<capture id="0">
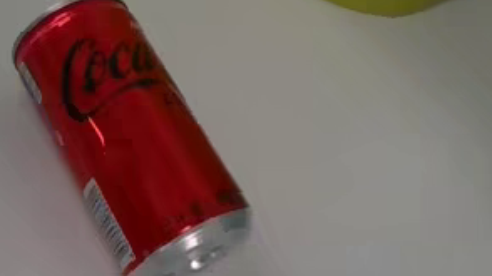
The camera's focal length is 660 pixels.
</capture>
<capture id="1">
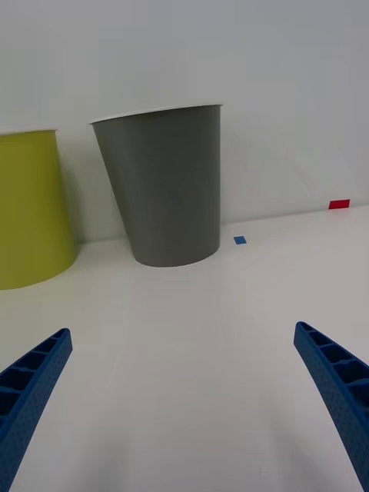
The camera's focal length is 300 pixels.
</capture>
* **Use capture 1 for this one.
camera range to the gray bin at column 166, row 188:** 42.4 centimeters
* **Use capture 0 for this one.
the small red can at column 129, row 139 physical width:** 4.9 centimeters
